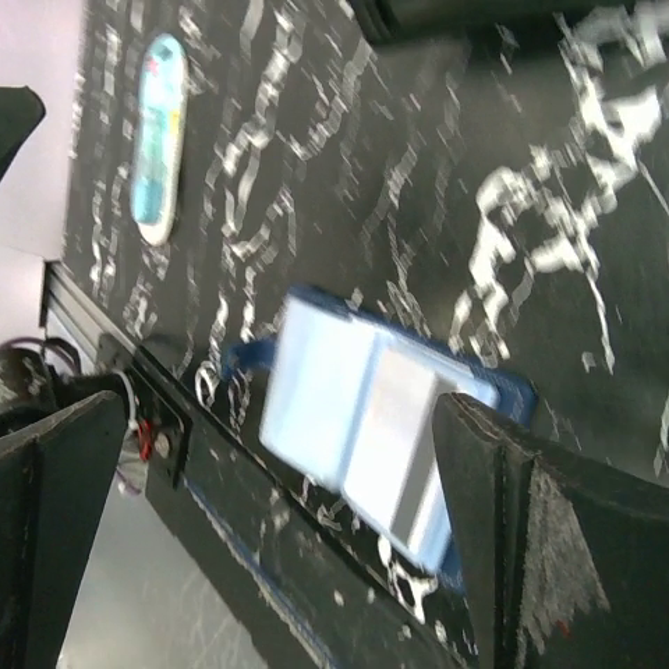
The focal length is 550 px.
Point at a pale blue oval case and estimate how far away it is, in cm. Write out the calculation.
Pixel: (162, 82)
Opposite edges: (150, 243), (168, 36)
Span in the image = sqrt((168 - 150)**2 + (243 - 36)**2) = 208 px
Physical span ~ 17.1 cm
Depth = focal length * physical span / span in the image = 550 * 17.1 / 208 = 45.2 cm
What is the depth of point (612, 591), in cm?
6.7
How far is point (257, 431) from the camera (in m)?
0.38
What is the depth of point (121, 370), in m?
0.53
